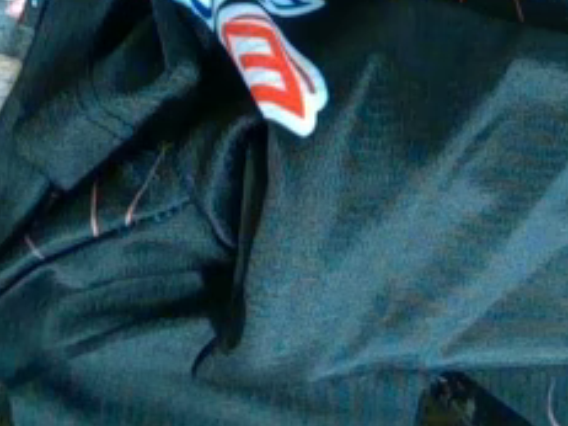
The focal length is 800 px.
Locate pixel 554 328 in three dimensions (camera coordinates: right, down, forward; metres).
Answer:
(0.058, 0.025, 0.182)

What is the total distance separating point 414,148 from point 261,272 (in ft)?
0.118

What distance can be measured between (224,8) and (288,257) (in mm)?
47

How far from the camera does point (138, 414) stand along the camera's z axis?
17.7 centimetres

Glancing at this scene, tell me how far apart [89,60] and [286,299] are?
0.202 ft

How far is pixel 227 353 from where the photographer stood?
164 millimetres

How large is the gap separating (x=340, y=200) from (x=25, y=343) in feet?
0.244

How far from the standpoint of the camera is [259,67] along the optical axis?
5.62 inches

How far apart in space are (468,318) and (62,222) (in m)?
0.086

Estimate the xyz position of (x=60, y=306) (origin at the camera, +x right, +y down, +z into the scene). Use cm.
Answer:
(-4.7, 2.0, 16.8)

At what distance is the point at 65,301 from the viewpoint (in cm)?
16.8

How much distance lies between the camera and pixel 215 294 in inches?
6.75

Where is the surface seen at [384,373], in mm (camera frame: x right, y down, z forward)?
(22, 35, 184)

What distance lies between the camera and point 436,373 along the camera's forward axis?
0.187m

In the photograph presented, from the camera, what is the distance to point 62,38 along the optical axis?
6.16 inches

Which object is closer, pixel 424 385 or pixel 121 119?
pixel 121 119

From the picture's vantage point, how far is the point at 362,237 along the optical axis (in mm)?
151

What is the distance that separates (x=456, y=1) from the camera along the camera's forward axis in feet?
0.562

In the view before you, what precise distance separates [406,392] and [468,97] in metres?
0.072

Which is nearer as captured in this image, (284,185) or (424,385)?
(284,185)
